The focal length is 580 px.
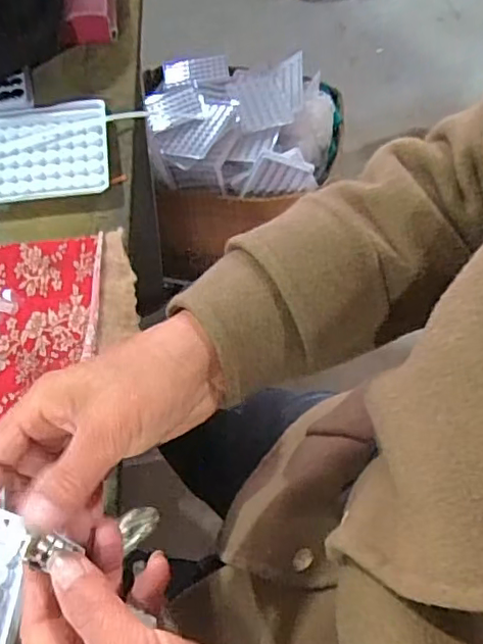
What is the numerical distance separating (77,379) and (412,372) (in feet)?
0.487

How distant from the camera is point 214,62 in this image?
1.130 m

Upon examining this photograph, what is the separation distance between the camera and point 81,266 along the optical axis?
415 mm

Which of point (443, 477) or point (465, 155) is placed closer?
point (443, 477)

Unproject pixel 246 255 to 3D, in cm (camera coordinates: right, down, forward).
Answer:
(0.1, -3.3, 30.0)

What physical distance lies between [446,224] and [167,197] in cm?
71.5

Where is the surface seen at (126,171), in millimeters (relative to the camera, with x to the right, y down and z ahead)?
(-97, -123, 482)

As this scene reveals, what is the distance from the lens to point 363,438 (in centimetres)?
39.6

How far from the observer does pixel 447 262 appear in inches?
12.71

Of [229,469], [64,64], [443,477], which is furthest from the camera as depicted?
[229,469]

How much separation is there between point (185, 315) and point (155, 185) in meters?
0.769

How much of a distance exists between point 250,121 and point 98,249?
2.187ft

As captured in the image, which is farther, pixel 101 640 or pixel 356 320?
pixel 356 320

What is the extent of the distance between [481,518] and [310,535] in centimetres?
17.8

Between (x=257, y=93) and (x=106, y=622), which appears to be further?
(x=257, y=93)

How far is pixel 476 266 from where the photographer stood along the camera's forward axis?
229mm

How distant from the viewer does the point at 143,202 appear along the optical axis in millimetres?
986

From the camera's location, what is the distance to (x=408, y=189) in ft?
1.062

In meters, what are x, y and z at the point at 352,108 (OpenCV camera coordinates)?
(0.273, -0.534, 1.565)

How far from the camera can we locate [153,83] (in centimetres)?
112.5

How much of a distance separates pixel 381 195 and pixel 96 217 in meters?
0.234

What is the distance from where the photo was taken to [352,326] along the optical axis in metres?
0.315

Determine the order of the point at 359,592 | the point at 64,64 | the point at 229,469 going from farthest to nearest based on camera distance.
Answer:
the point at 229,469 → the point at 64,64 → the point at 359,592
